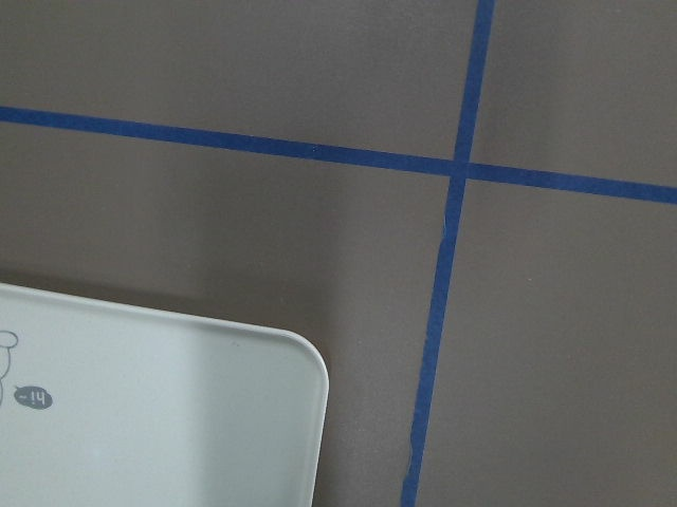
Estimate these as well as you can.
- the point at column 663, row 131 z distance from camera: 0.294 m.
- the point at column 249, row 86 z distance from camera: 0.310 m.
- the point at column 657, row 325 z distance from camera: 0.305 m.
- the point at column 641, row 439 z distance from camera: 0.313 m.
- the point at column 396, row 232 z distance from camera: 0.312 m.
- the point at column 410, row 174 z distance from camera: 0.308 m.
